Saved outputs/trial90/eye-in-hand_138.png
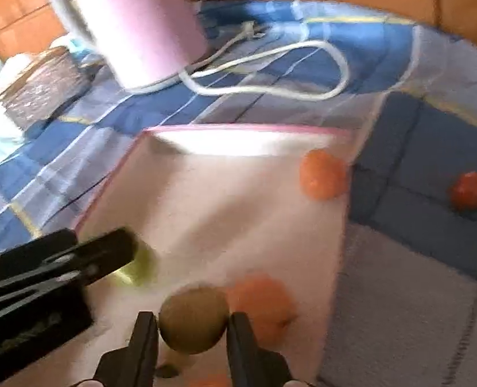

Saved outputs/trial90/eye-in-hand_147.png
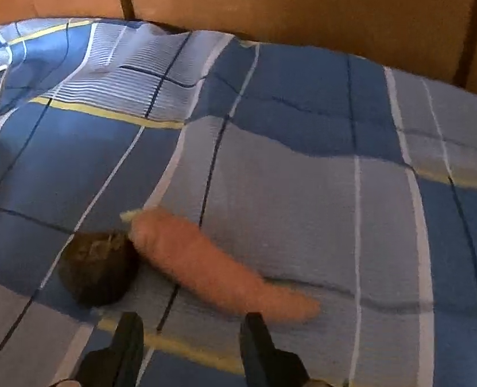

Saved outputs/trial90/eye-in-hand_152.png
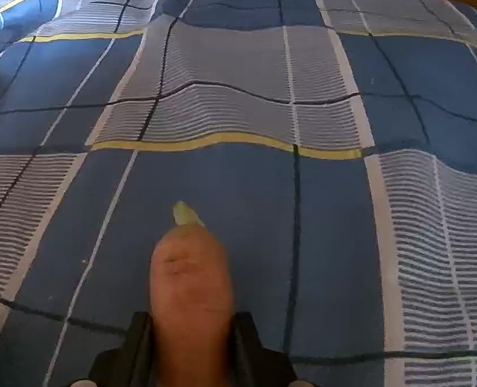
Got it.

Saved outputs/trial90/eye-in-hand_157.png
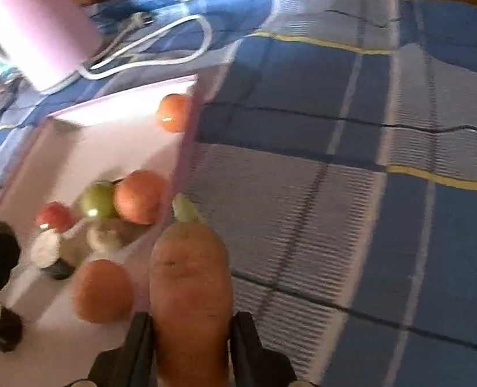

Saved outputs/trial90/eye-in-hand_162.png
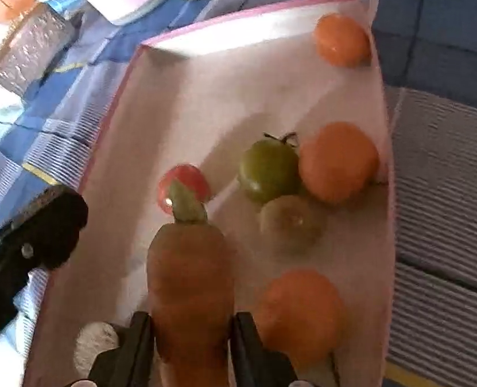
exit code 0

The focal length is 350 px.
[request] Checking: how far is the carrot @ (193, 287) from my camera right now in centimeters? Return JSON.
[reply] {"value_cm": 11}
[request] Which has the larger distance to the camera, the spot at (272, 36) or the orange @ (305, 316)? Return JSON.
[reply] {"value": "spot at (272, 36)"}
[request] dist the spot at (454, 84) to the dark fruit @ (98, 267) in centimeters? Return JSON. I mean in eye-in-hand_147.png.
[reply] {"value_cm": 40}
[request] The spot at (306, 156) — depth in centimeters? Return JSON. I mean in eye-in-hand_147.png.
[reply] {"value_cm": 24}
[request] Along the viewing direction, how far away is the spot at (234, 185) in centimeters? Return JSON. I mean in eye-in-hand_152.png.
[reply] {"value_cm": 18}
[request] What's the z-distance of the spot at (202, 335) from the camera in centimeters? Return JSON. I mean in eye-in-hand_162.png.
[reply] {"value_cm": 10}
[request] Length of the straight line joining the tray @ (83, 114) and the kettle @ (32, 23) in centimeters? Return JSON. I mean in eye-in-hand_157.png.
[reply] {"value_cm": 22}
